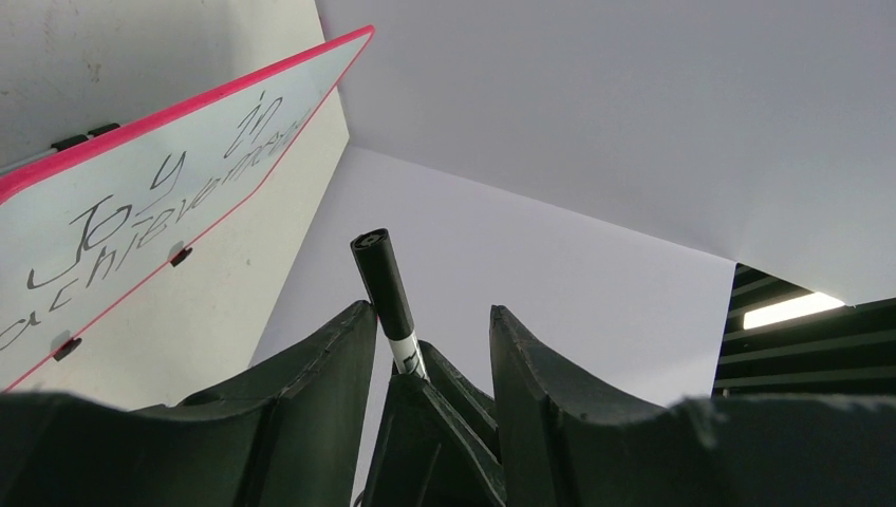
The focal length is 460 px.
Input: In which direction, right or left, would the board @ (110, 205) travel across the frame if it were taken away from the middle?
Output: left
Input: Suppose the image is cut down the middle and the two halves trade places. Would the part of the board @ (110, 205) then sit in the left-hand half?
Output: no
